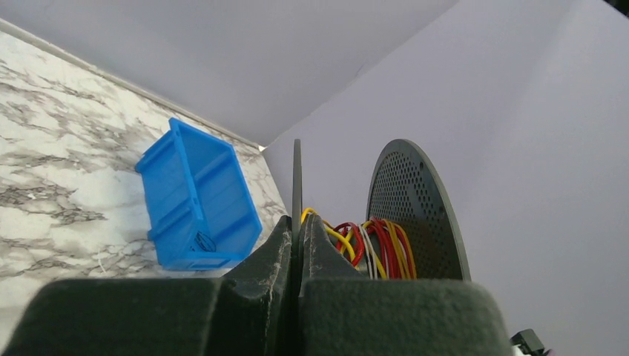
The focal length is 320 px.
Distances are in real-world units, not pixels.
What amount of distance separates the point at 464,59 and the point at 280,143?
24.00 inches

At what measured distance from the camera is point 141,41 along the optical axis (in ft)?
2.094

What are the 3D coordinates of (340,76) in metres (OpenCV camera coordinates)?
(0.071, -0.320, 0.978)

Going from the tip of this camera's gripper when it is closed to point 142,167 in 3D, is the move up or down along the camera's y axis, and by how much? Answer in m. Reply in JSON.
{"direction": "up", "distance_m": 0.043}

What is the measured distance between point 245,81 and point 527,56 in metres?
0.710

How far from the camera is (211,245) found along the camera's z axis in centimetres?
60.8

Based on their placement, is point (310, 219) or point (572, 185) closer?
point (310, 219)

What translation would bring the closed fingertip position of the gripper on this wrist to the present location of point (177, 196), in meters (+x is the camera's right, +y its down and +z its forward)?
(-0.211, 0.004, 0.350)

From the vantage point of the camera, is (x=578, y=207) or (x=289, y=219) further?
(x=578, y=207)

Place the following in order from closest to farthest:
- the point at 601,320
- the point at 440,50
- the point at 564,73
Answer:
the point at 601,320 → the point at 564,73 → the point at 440,50

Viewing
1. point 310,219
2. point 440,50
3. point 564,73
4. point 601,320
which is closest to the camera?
point 310,219

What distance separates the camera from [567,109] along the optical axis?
28.59 inches

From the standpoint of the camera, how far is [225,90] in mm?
837

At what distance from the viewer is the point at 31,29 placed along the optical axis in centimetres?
54.4

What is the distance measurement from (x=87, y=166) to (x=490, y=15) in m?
0.988

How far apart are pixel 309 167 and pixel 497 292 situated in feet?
2.000

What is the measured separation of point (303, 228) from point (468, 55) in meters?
0.916

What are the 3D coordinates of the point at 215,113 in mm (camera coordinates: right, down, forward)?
(-284, -189, 892)

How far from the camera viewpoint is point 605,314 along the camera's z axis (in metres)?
0.633

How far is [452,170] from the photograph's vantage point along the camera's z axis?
0.825 meters

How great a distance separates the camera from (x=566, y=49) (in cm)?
74.9

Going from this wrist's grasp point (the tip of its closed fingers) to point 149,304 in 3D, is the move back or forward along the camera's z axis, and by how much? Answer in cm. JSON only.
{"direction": "back", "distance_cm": 11.7}

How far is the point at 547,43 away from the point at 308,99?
2.088ft

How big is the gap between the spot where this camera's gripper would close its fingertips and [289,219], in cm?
1.4

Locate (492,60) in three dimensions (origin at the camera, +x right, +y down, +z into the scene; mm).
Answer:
(455, -315, 825)

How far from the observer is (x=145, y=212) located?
1.738ft
